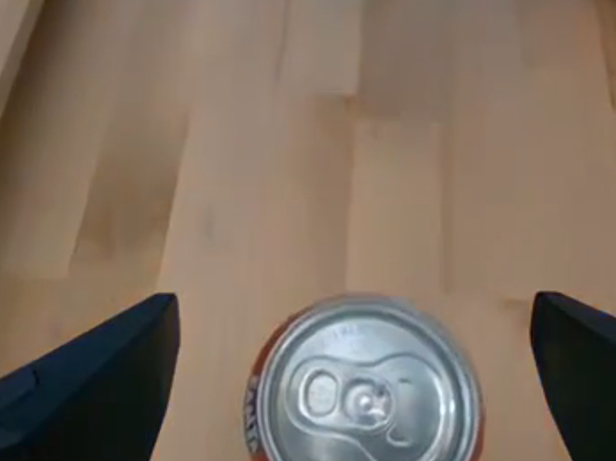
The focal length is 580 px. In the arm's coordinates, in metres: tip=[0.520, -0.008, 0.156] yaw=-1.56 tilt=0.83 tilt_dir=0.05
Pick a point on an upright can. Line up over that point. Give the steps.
Upright can: pixel (363, 412)
Spot straight below the gripper: (341, 366)
Offset right in the picture ≈ 0.005 m
Offset up in the picture ≈ -0.011 m
Picture right, in the arm's axes = (cos(yaw), sin(yaw)) = (cos(-1.56), sin(-1.56)) = (0.011, -1.000)
Picture up, in the arm's axes = (-sin(yaw), cos(yaw)) = (1.000, 0.011)
Move = offset right * picture right + offset up * picture up = 0.005 * (0.011, -1.000) + (-0.011) * (1.000, 0.011) = (-0.011, -0.005) m
New position = tip + move = (0.520, -0.008) + (-0.011, -0.005) = (0.509, -0.013) m
Distance to move = sqrt((-0.011)^2 + (-0.005)^2) = 0.012 m
Lined up before the move (within 0.02 m)? 0.012 < 0.02, so yes
